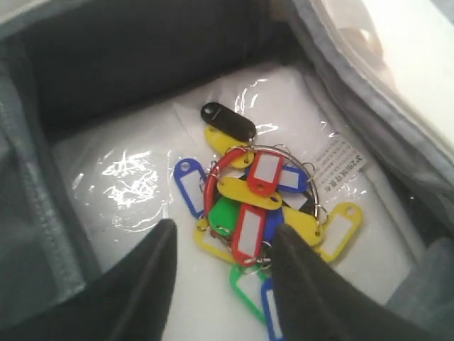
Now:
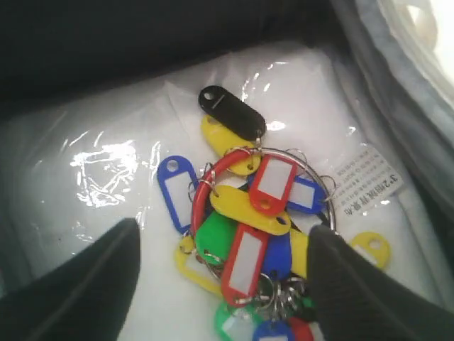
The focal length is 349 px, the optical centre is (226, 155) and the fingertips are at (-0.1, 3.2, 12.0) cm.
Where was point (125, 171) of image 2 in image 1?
[148, 174]
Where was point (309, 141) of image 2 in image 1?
[291, 136]
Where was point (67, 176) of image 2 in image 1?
[104, 183]
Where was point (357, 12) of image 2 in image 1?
[311, 37]
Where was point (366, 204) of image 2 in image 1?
[340, 181]
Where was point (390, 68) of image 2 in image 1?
[339, 75]
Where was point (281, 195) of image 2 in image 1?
[272, 180]
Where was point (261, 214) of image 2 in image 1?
[258, 195]
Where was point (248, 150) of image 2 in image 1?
[244, 148]
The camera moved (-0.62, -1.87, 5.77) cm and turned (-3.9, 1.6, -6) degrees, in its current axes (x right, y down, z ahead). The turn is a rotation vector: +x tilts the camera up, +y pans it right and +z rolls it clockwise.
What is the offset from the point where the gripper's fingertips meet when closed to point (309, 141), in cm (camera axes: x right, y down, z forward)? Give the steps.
In image 1: (291, 136)
Lens distortion: small
Corrected for the turn = (291, 136) rotated by (3.9, -1.6, 6) degrees = (284, 119)
Disparity in x = 284 - 309 = -25 px
Pixels from centre = 284 - 226 = 58 px
Depth = (focal length * move right - pixels from centre * move ahead) / disparity = (349 * (-0.62) - 58 * 5.77) / (-25) = (-216.38 - 334.66) / (-25) = -551.04 / (-25) = 22.0 cm
Right of the camera = (x - centre x) * depth / focal length = (309 - 226) * 22.0 / 349 = 5.2 cm
Down from the camera = (y - centre y) * depth / focal length = (141 - 155) * 22.0 / 349 = -0.9 cm
From the fingertips = (right, down, depth) - fingertips = (5.2, -0.9, 22.0) - (-0.1, 3.2, 12.0) = (5.3, -4.1, 10.0) cm
Between the fingers? no
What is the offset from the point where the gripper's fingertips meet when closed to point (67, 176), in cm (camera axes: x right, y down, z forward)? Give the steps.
In image 1: (104, 183)
Lens distortion: small
Corrected for the turn = (104, 183) rotated by (3.9, -1.6, 6) degrees = (92, 146)
Disparity in y = 146 - 176 = -30 px
Pixels from centre = 146 - 155 = -9 px
Depth = (focal length * move down - pixels from centre * move ahead) / disparity = (349 * (-1.87) - (-9) * 5.77) / (-30) = (-652.63 - (-51.93)) / (-30) = -600.7 / (-30) = 20.0 cm
Right of the camera = (x - centre x) * depth / focal length = (67 - 226) * 20.0 / 349 = -9.1 cm
Down from the camera = (y - centre y) * depth / focal length = (176 - 155) * 20.0 / 349 = 1.2 cm
From the fingertips = (right, down, depth) - fingertips = (-9.1, 1.2, 20.0) - (-0.1, 3.2, 12.0) = (-9.0, -2.0, 8.0) cm
Between the fingers? no
